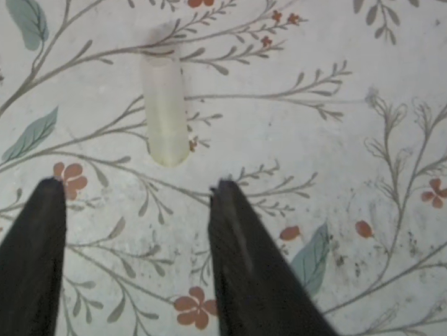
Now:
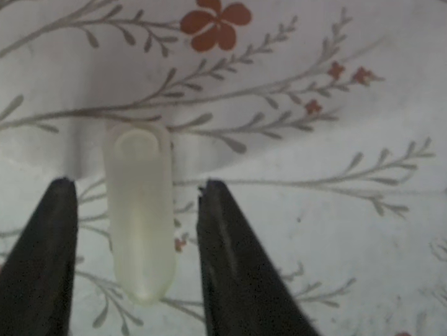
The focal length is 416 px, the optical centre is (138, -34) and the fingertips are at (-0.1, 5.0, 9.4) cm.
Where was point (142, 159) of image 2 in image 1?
[164, 74]
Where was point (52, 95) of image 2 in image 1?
[108, 39]
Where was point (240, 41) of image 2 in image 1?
out of view
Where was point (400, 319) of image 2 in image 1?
[356, 209]
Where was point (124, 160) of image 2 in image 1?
[154, 78]
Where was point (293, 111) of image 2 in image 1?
[254, 44]
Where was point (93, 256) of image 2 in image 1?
[136, 155]
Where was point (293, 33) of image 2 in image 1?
out of view
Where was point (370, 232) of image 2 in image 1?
[320, 133]
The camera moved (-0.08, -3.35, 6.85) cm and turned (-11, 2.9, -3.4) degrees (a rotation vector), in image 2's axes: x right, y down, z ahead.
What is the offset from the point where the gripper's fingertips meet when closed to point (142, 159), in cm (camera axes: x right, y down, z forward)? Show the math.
Match in image 1: (164, 74)
Lens distortion: small
Corrected for the turn = (164, 74) rotated by (11, -2.9, 3.4) degrees = (138, -8)
Shift in y = -8 - 159 = -167 px
Pixels from centre = -8 - (-34) = 26 px
Depth = (focal length * move down - pixels from centre * move ahead) / shift = (416 * (-3.35) - 26 * 6.85) / (-167) = (-1393.6 - 178.1) / (-167) = -1571.7 / (-167) = 9.4 cm
Right of the camera: about 0.1 cm
Down from the camera: about 4.1 cm
From the fingertips = (right, down, depth) - fingertips = (0.1, 4.1, 9.4) - (-0.1, 5.0, 9.4) = (0.2, -0.9, 0.0) cm
Is that point where the fingertips would close? yes
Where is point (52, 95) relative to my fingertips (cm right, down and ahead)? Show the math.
Match in image 1: (108, 39)
Lens distortion: small
Corrected for the turn = (108, 39) rotated by (11, -2.9, 3.4) degrees = (85, -44)
Shift in y = -44 - 95 = -139 px
Pixels from centre = -44 - (-34) = -10 px
Depth = (focal length * move down - pixels from centre * move ahead) / shift = (416 * (-3.35) - (-10) * 6.85) / (-139) = (-1393.6 - (-68.5)) / (-139) = -1325.1 / (-139) = 9.5 cm
Right of the camera: about -2.0 cm
Down from the camera: about 2.8 cm
From the fingertips = (right, down, depth) - fingertips = (-2.0, 2.8, 9.5) - (-0.1, 5.0, 9.4) = (-1.9, -2.2, 0.1) cm
Is that point where the fingertips would close? no
